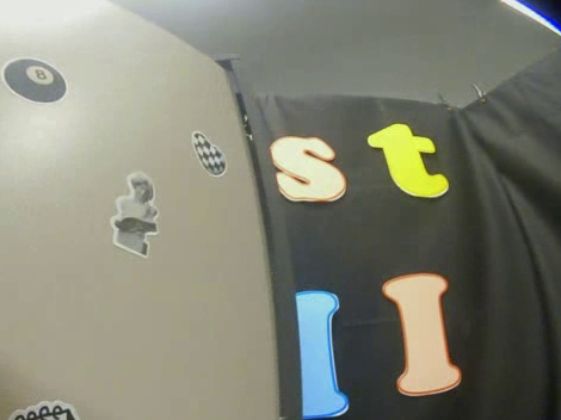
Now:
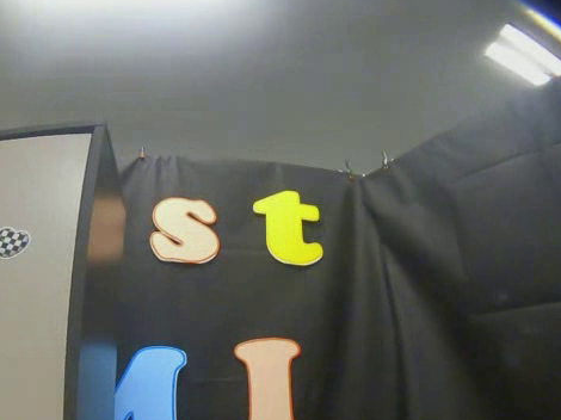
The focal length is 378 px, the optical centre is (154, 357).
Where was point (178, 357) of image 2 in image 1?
[329, 301]
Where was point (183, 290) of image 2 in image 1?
[320, 230]
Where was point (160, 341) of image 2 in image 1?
[309, 286]
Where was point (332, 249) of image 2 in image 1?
[455, 181]
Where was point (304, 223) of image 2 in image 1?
[423, 155]
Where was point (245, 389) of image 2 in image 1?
[399, 330]
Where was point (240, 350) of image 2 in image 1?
[389, 288]
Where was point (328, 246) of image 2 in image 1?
[451, 177]
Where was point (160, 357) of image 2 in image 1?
[312, 302]
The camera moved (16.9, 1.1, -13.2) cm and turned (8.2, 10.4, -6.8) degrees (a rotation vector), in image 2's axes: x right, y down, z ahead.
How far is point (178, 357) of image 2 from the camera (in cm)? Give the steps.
Same point in image 1: (329, 301)
Lens distortion: too large to triangulate
Estimated depth ≈ 92.9 cm
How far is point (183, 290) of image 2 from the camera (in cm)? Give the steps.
Same point in image 1: (320, 230)
Lens distortion: too large to triangulate
Estimated depth ≈ 97.1 cm
